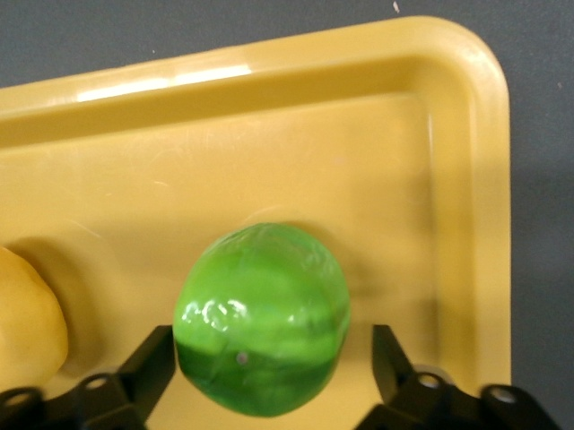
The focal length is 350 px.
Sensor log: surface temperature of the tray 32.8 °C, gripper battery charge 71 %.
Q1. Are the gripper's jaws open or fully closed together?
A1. The gripper's jaws are open.

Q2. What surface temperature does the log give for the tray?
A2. 32.8 °C

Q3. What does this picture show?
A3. A black gripper is positioned around a shiny green rounded object on a yellow tray, with a yellow rounded object partly visible at the left and a dark grey surface beyond.

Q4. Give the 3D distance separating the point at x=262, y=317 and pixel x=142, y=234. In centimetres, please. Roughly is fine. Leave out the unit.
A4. 11

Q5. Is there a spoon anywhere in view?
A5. No, there is no spoon in view.

